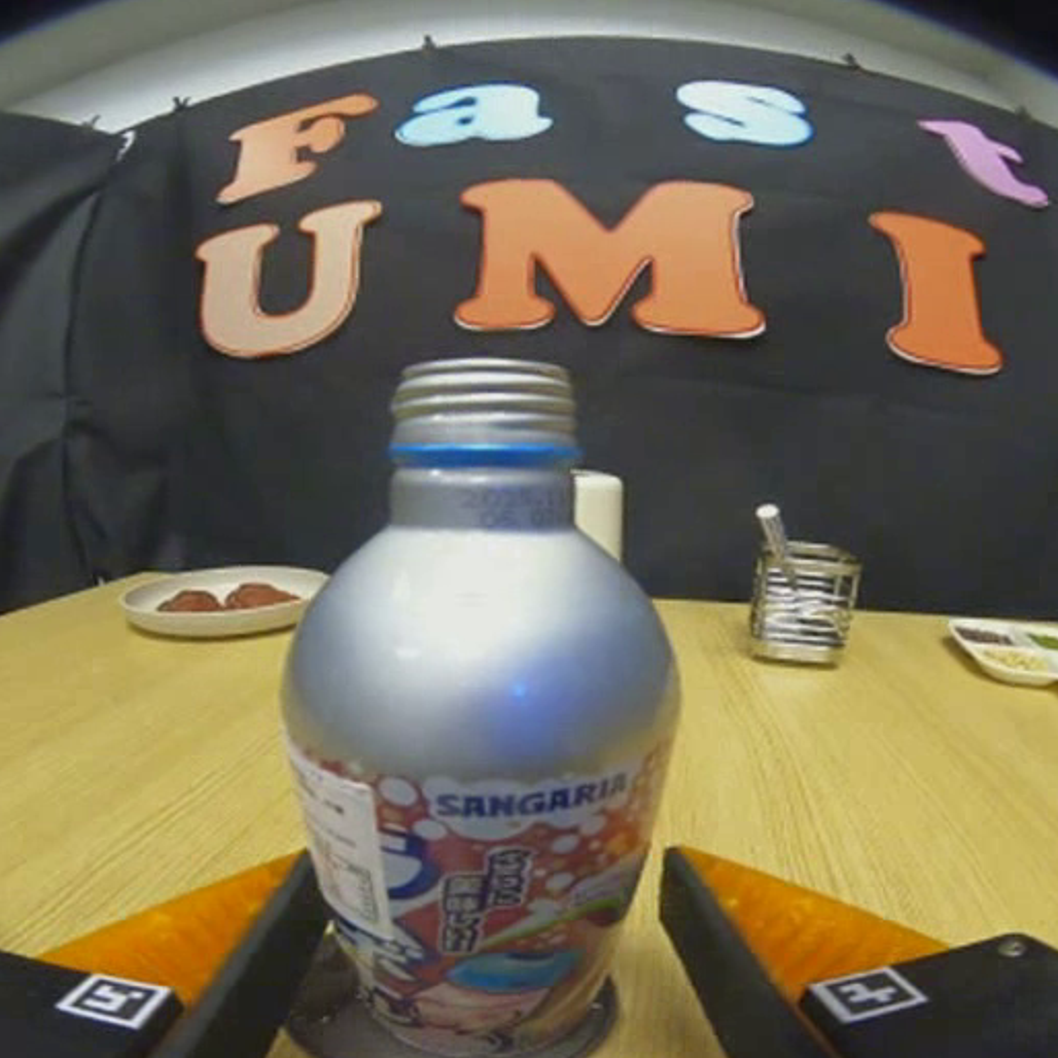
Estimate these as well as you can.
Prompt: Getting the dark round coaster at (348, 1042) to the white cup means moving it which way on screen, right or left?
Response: Right

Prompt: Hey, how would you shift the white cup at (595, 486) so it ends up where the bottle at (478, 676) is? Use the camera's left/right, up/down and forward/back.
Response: 6.1 cm left, then 12.7 cm down, then 35.1 cm back

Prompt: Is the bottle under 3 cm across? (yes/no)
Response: No

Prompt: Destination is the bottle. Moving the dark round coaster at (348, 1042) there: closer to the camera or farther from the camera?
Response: Closer

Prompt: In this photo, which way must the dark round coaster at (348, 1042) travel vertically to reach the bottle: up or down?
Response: Up

